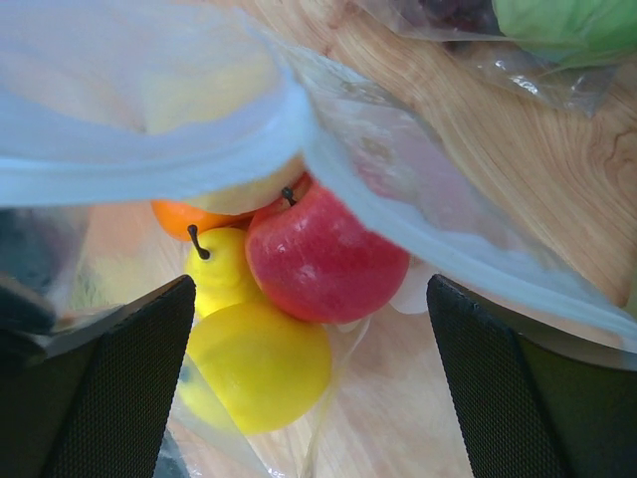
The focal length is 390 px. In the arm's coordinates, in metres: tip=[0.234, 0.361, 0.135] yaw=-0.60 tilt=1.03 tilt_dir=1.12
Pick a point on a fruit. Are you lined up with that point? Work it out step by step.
Fruit: pixel (264, 360)
Spot straight below the gripper: (323, 290)
Error right in the picture ≈ -0.031 m
Error up in the picture ≈ -0.033 m
Picture right, in the arm's axes = (cos(yaw), sin(yaw)) = (cos(-0.60), sin(-0.60)) = (0.825, -0.565)
Picture up, in the arm's axes = (-sin(yaw), cos(yaw)) = (0.565, 0.825)
Move = error right · picture right + error up · picture up = -0.031 · (0.825, -0.565) + (-0.033) · (0.565, 0.825) = (-0.044, -0.010) m
Goal = tip + move = (0.234, 0.361) + (-0.044, -0.010) = (0.190, 0.351) m
Length of the move = √((-0.044)² + (-0.010)²) = 0.045 m
Lined up (within 0.02 m)? 0.045 ≥ 0.02, so no
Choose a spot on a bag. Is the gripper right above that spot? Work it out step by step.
Bag: pixel (555, 54)
Spot straight below the gripper: (323, 290)
Error right in the picture ≈ 0.119 m
Error up in the picture ≈ 0.127 m
Picture right, in the arm's axes = (cos(yaw), sin(yaw)) = (cos(-0.60), sin(-0.60)) = (0.825, -0.565)
Picture up, in the arm's axes = (-sin(yaw), cos(yaw)) = (0.565, 0.825)
Move = error right · picture right + error up · picture up = 0.119 · (0.825, -0.565) + 0.127 · (0.565, 0.825) = (0.170, 0.038) m
Goal = tip + move = (0.234, 0.361) + (0.170, 0.038) = (0.404, 0.399) m
Length of the move = √(0.170² + 0.038²) = 0.174 m
Lined up (within 0.02 m)? 0.174 ≥ 0.02, so no
